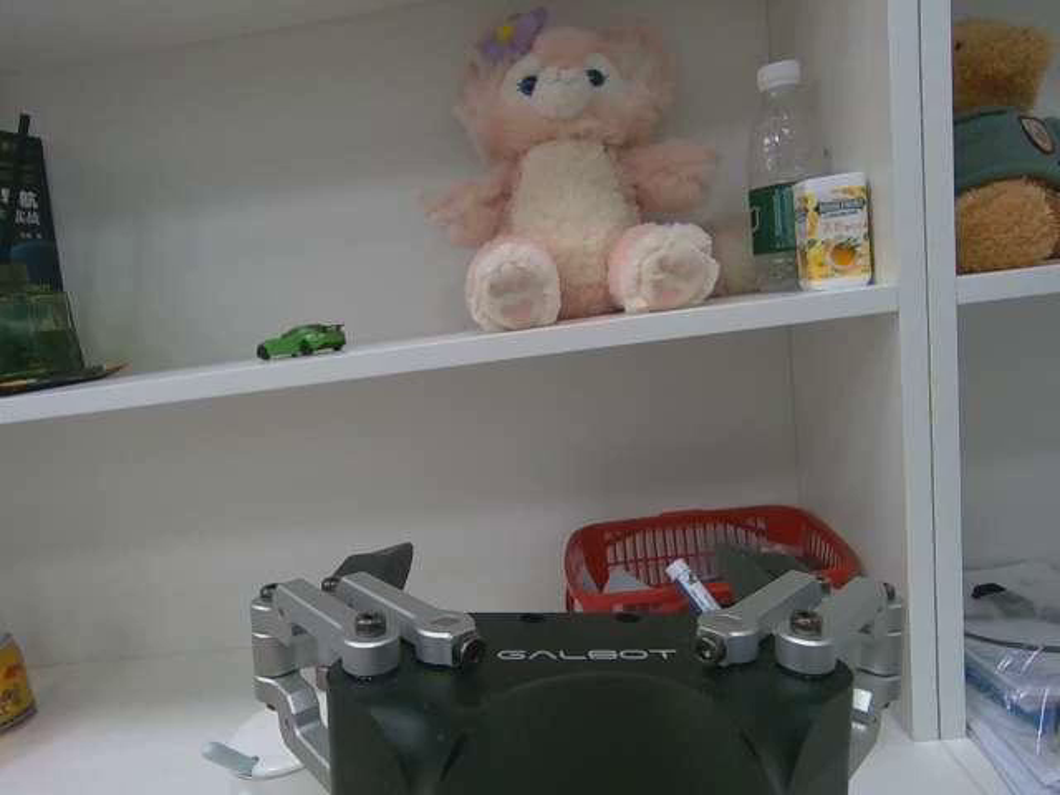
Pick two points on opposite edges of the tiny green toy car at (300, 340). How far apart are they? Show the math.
Physical size ≈ 7.5 cm
Endpoints: (259, 346), (345, 335)
Apparent size = √((345 - 259)² + (346 - 335)²) = 87 px
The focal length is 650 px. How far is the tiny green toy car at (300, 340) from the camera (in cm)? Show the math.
Depth = focal length · physical size / apparent size = 650 · 7.5 / 87 = 56.0 cm
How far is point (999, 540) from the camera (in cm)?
70.3
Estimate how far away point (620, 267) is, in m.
0.486
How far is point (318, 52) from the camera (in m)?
0.656
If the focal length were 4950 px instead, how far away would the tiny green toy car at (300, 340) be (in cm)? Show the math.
Depth = focal length · physical size / apparent size = 4950 · 7.5 / 87 = 426.7 cm
